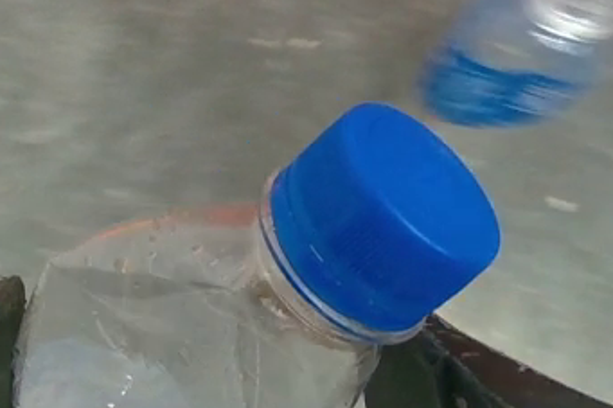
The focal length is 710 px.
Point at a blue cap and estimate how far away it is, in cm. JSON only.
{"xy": [385, 227], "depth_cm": 9.0}
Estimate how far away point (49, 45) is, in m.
0.477
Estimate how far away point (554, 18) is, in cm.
28.8
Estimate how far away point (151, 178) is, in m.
0.465
